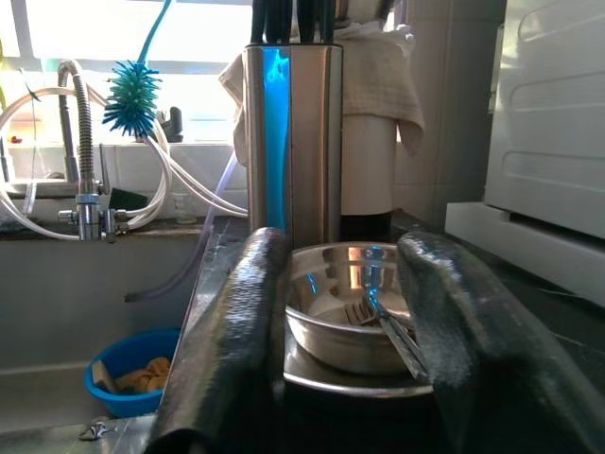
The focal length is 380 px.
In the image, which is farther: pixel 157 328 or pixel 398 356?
pixel 157 328

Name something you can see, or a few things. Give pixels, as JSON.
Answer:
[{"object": "fork", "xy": [381, 319]}]

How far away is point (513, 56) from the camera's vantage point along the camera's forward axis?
0.48 metres

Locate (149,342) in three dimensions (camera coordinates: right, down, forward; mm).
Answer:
(-248, 203, 597)

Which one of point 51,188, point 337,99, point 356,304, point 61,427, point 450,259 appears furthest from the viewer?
point 51,188

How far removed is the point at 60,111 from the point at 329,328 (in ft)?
1.83

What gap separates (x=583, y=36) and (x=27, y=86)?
0.74 meters

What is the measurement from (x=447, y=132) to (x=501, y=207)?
234 mm

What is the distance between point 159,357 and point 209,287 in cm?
30.6

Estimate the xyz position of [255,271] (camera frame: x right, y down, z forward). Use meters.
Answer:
(-0.009, 0.010, 0.072)

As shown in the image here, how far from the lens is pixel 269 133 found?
399 millimetres

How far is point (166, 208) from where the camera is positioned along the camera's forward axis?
0.62 metres

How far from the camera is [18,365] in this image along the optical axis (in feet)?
1.97

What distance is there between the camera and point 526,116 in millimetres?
460

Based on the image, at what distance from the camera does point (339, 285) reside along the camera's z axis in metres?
0.29

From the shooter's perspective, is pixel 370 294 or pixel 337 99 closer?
pixel 370 294

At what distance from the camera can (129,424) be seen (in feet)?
0.62

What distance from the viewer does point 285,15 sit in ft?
1.36
